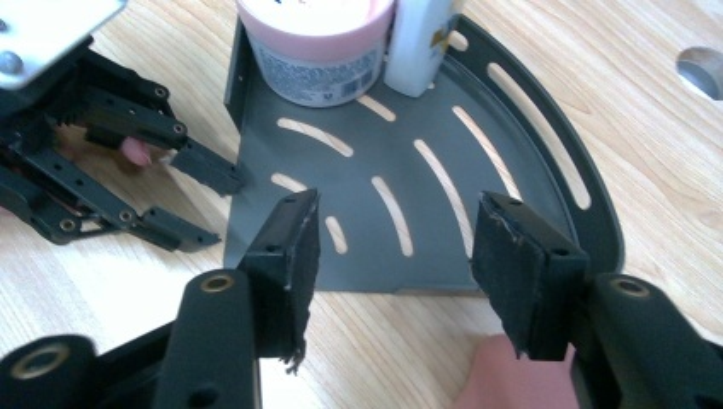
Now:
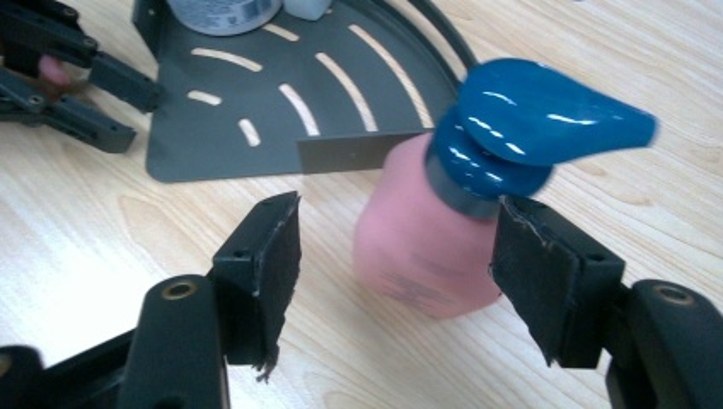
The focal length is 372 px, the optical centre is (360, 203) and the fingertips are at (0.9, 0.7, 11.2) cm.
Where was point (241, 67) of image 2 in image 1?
[331, 148]
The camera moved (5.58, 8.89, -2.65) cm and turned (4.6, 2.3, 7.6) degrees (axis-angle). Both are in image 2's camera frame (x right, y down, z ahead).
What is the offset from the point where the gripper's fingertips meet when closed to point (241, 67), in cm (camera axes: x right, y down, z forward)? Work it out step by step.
Same point in image 1: (331, 148)
Lens distortion: small
Corrected for the turn = (331, 148) rotated by (-4.6, -2.3, -7.6) degrees = (311, 183)
Shift in y = 183 - 67 = 116 px
Pixels from centre = 183 - 203 = -20 px
Depth = (focal length · move down - pixels from centre · move ahead) / shift = (372 · 8.89 - (-20) · (-2.65)) / 116 = (3307.08 - 53) / 116 = 3254.08 / 116 = 28.1 cm
Right of the camera ≈ -9.1 cm
Down from the camera ≈ -10.4 cm
From the fingertips = (right, down, depth) - fingertips = (-9.1, -10.4, 28.1) - (0.9, 0.7, 11.2) = (-10.0, -11.1, 16.9) cm
Between the fingers? no
